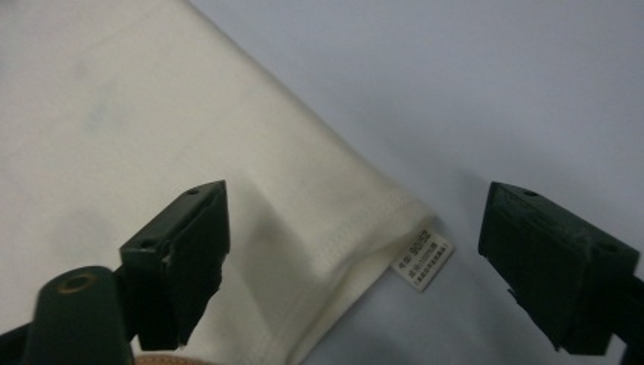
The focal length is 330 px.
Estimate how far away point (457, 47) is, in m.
0.140
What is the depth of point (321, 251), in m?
0.113
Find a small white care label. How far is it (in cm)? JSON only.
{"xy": [423, 262], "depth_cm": 10.9}
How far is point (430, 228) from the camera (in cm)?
11.3
